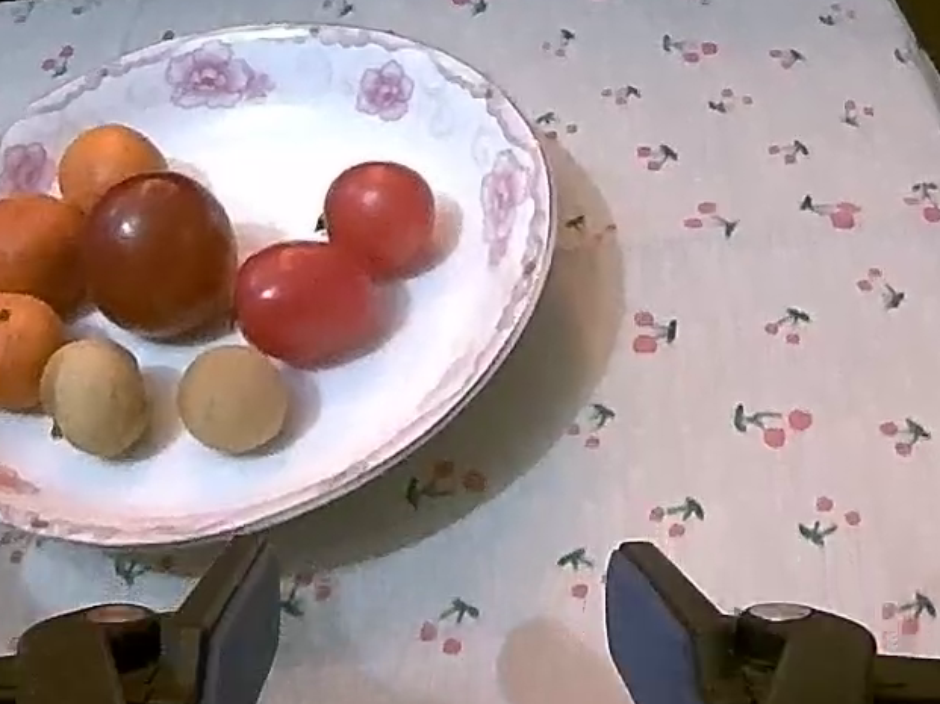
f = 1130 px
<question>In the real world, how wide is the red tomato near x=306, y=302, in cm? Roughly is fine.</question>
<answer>3cm</answer>
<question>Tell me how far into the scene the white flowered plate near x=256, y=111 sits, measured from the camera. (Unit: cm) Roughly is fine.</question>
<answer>34cm</answer>
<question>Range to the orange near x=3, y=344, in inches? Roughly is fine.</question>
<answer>10in</answer>
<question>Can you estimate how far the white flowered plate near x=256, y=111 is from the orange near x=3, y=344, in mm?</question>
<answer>115mm</answer>
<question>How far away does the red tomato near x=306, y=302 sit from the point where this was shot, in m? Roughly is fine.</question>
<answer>0.26m</answer>
